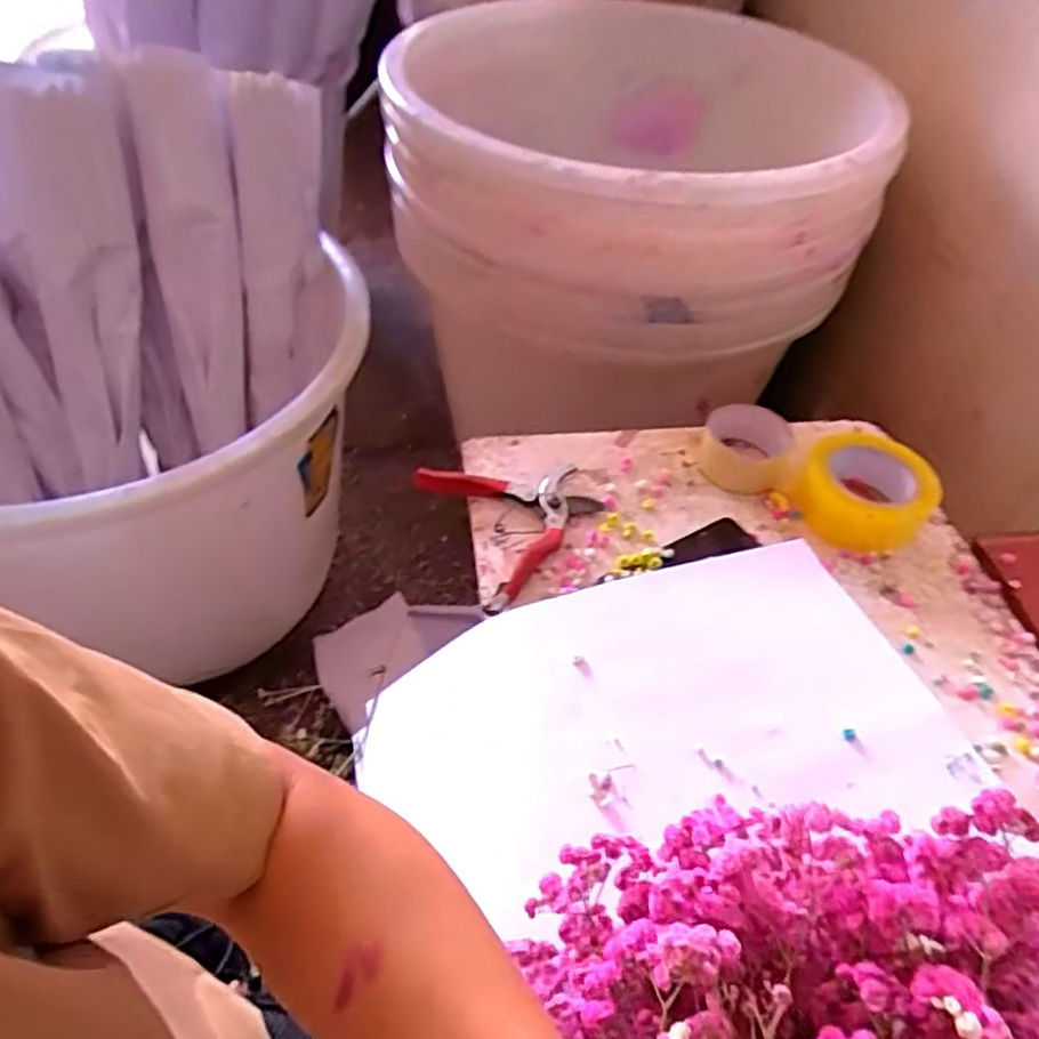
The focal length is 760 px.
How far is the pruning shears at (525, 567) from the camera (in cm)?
70.6
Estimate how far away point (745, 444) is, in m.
0.76
